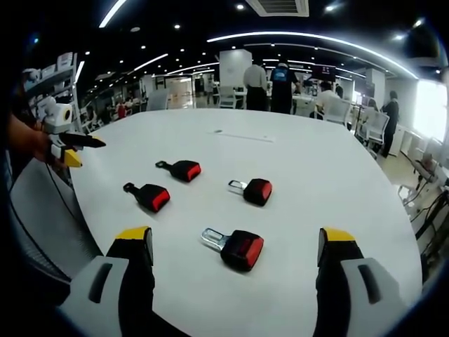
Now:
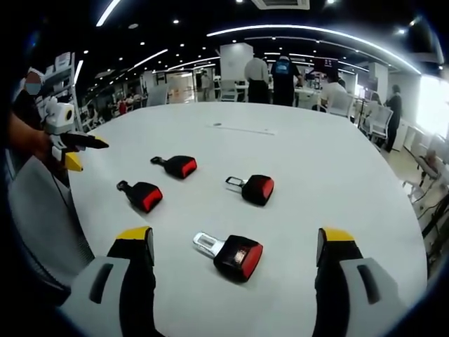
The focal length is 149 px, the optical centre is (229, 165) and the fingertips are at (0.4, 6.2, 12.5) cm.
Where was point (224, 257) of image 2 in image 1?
[229, 249]
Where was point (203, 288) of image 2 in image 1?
[210, 278]
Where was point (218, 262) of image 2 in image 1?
[224, 254]
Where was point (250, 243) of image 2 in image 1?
[253, 236]
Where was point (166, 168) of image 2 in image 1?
[172, 172]
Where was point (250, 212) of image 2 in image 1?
[251, 212]
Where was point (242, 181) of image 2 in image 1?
[243, 184]
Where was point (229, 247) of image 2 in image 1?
[233, 241]
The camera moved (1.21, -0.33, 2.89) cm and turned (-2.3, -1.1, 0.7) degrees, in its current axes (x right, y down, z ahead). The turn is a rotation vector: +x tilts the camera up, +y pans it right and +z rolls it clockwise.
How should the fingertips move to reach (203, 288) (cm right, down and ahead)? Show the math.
In image 1: (210, 278)
Lens distortion: too large to triangulate
Depth by eye: about 13.3 cm
Right of the camera: about -3.2 cm
Down from the camera: about 14.9 cm
Offset = (right, down, depth) - fingertips = (-3.2, 14.9, 13.3) - (0.4, 6.2, 12.5) = (-3.6, 8.7, 0.8) cm
Between the fingers? no
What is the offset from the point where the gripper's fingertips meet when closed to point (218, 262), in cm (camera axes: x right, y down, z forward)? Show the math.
In image 1: (224, 254)
Lens distortion: too large to triangulate
Depth by eye: about 14.5 cm
Right of the camera: about -1.3 cm
Down from the camera: about 11.1 cm
Offset = (right, down, depth) - fingertips = (-1.3, 11.1, 14.5) - (0.4, 6.2, 12.5) = (-1.7, 4.9, 2.0) cm
Between the fingers? no
